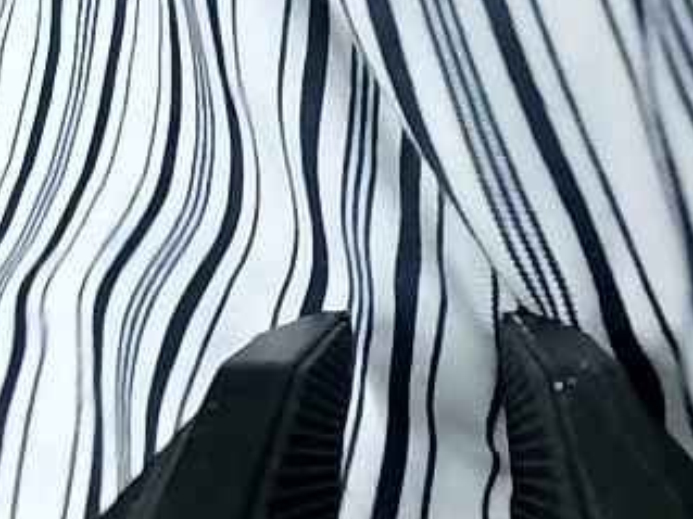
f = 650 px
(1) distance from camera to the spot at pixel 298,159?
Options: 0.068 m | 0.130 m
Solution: 0.130 m
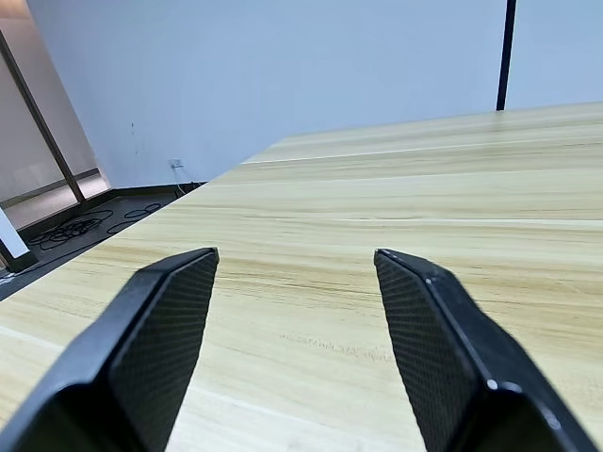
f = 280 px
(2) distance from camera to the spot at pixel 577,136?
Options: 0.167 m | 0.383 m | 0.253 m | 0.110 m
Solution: 0.383 m
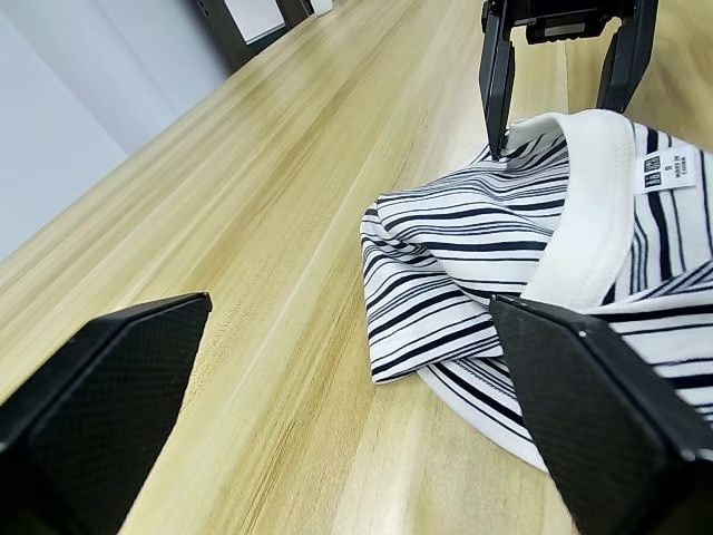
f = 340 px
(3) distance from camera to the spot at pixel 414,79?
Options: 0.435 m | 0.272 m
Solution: 0.435 m
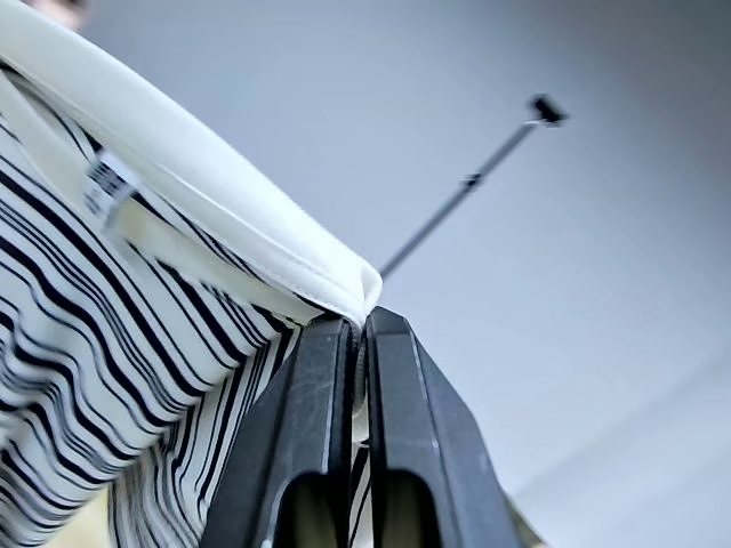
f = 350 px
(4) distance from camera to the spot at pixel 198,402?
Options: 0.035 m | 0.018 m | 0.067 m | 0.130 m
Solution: 0.130 m
